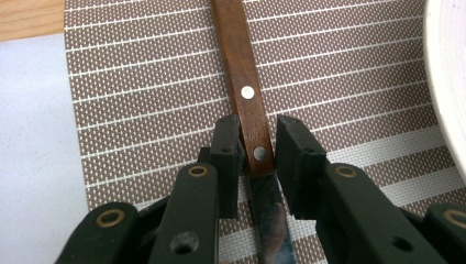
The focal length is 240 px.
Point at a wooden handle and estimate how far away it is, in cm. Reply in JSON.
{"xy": [250, 113], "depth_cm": 9.8}
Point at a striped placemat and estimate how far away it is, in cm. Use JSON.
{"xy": [336, 47], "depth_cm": 12.9}
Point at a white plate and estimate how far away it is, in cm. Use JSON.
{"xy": [445, 11], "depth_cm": 10.1}
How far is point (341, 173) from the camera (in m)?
0.070
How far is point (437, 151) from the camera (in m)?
0.123
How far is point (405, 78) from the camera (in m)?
0.130
